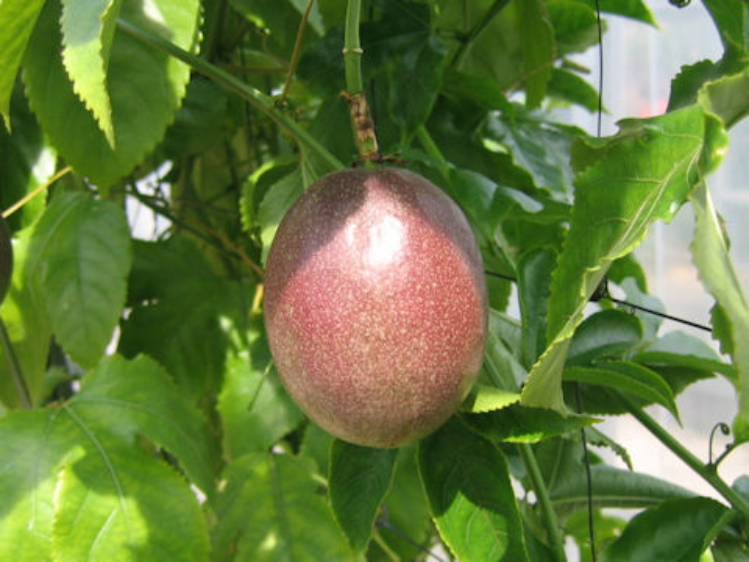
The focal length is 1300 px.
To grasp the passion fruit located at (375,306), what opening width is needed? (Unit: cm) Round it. 6 centimeters.
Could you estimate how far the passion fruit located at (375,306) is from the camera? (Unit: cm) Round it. 33 centimeters.
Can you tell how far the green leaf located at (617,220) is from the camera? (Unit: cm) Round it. 31 centimeters.
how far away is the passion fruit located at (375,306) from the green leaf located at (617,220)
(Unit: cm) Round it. 6 centimeters.
